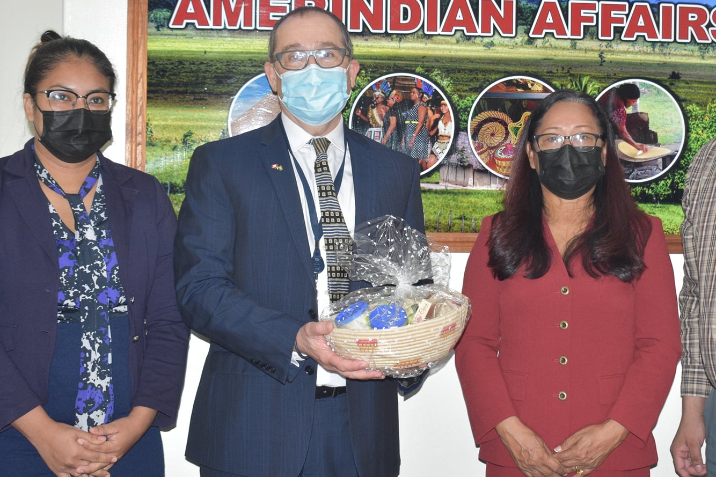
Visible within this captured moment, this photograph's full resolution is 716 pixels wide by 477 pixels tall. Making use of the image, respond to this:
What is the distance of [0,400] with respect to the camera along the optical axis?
1.97 metres

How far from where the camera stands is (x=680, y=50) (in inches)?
117

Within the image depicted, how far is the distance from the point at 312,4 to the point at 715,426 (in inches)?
79.0

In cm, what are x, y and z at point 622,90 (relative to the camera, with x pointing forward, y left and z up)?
(296, -105, 59)

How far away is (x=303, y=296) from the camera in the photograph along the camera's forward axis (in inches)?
80.4

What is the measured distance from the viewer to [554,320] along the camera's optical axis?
7.12 feet

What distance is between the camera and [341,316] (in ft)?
5.80

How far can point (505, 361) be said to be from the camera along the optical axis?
2.25 m

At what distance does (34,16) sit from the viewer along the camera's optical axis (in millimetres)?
3003

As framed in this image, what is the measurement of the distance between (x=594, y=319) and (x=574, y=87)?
1.15 m

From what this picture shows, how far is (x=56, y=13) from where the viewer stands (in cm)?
300

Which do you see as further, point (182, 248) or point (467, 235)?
point (467, 235)

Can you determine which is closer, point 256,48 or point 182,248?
point 182,248

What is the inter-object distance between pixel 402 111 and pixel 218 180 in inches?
40.5

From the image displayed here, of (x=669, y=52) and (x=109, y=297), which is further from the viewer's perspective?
(x=669, y=52)

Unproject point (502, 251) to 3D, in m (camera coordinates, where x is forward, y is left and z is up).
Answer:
(2.24, -0.43, -0.04)

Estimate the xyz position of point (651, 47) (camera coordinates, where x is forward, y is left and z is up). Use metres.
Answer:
(2.95, -1.17, 0.76)

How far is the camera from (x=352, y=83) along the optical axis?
2.18 meters

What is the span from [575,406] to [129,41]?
6.54 ft

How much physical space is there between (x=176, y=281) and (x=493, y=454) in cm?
102

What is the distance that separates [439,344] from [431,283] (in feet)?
0.88
